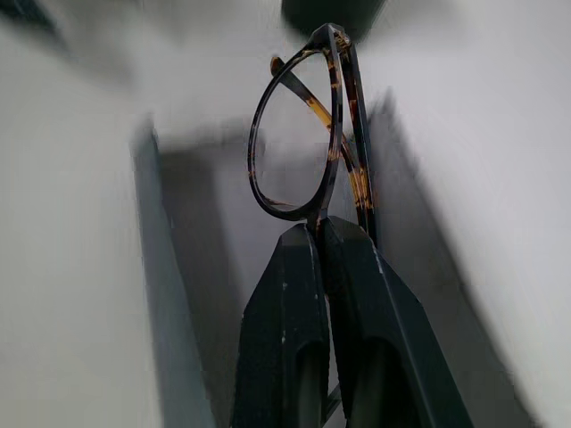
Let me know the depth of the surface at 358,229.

8.3cm

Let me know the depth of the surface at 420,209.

17.0cm

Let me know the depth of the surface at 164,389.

12.3cm

